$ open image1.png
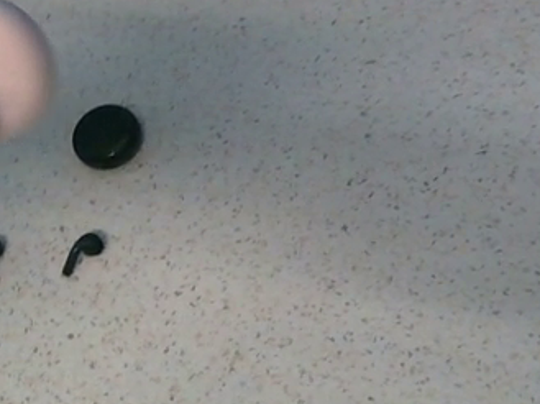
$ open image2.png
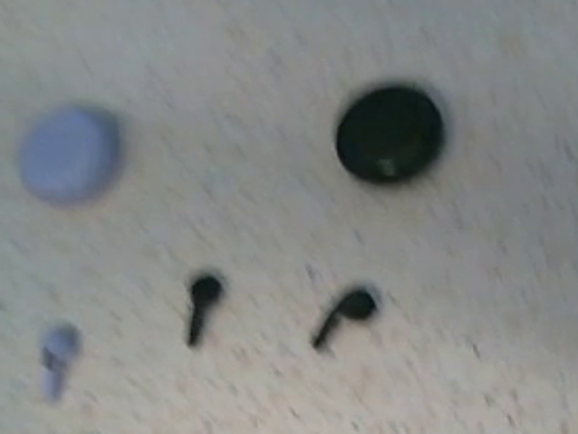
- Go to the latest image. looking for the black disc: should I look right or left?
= right
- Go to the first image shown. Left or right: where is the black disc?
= left
